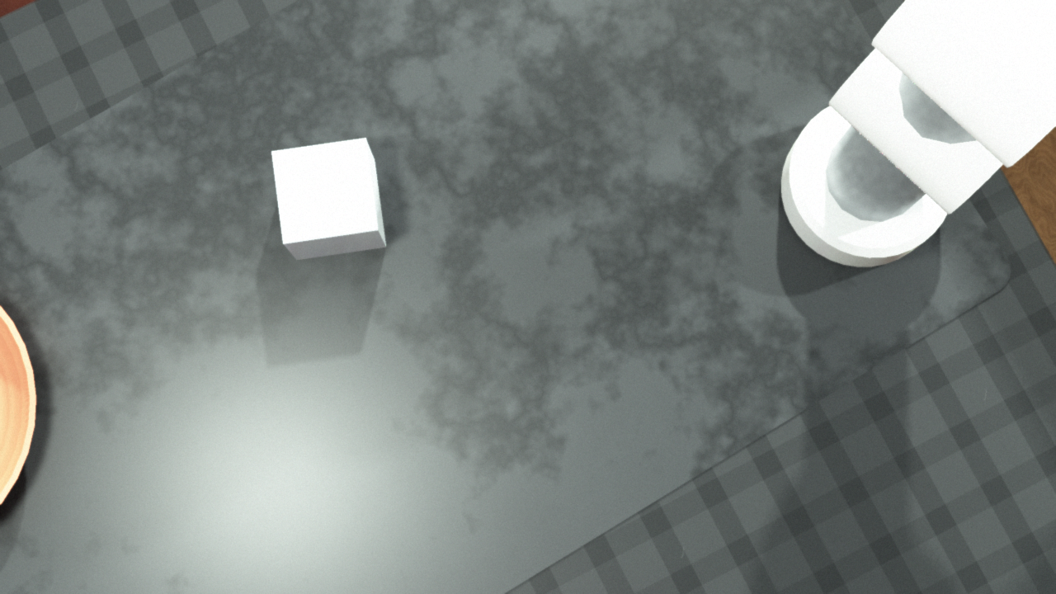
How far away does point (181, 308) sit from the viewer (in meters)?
0.81

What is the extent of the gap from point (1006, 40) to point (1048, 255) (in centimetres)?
29.2

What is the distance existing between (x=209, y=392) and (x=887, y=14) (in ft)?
1.32

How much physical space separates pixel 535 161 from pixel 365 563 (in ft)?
0.73

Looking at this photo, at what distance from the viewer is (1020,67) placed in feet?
1.80

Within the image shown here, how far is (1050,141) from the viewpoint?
115.3cm

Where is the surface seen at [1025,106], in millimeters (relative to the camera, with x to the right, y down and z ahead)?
(173, -66, 551)

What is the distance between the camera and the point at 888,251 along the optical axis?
779 millimetres

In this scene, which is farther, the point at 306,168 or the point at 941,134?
the point at 306,168

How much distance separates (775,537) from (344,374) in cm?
23.1

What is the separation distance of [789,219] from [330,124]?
24.1 centimetres

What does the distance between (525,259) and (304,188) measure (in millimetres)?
119

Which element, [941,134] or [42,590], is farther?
[42,590]

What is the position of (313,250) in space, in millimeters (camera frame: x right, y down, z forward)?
(-107, -23, 793)

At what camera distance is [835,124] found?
78.7 cm

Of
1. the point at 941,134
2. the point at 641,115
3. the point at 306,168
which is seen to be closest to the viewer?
the point at 941,134

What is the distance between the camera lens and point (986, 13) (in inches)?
21.61

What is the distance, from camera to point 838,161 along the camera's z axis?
2.465ft

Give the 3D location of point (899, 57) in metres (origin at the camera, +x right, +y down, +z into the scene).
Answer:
(0.134, -0.087, 0.575)

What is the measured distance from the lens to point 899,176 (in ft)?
2.27

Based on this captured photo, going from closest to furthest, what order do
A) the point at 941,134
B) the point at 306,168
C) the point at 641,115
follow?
the point at 941,134 < the point at 306,168 < the point at 641,115

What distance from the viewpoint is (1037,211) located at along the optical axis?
1.24 metres
